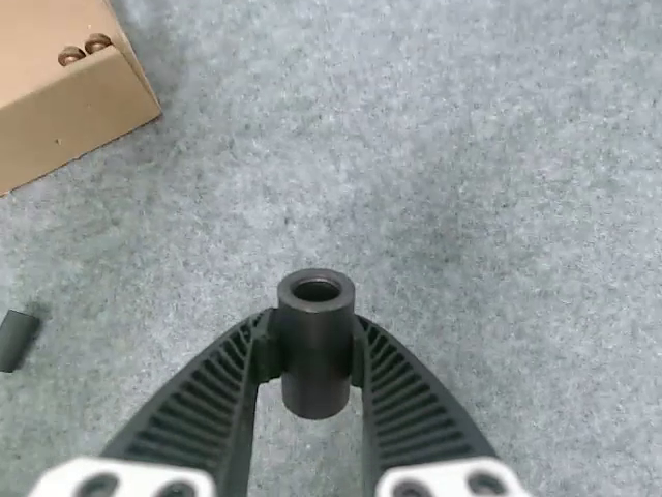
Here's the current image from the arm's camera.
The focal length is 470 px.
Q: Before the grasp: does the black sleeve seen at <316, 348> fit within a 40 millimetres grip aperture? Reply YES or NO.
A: YES
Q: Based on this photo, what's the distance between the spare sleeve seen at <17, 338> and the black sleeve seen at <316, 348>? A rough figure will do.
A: That's roughly 243 millimetres.
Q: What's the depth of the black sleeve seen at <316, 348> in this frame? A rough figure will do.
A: Approximately 120 millimetres.
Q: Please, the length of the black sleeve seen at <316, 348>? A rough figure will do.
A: Approximately 43 millimetres.
